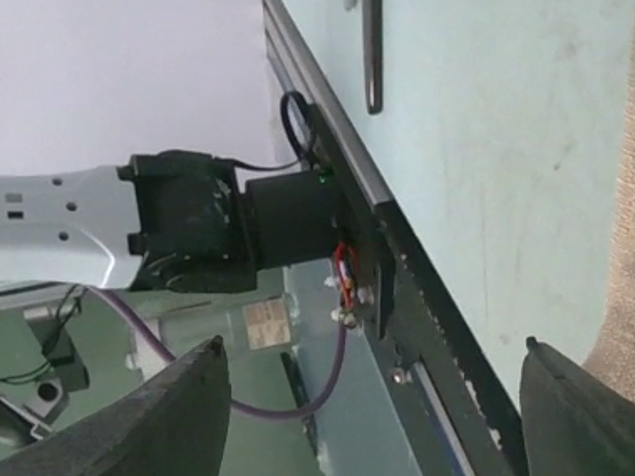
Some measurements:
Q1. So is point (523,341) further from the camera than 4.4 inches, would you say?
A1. Yes

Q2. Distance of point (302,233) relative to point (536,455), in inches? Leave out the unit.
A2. 14.3

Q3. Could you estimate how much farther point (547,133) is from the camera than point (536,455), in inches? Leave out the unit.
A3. 3.8

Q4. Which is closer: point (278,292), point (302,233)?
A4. point (302,233)

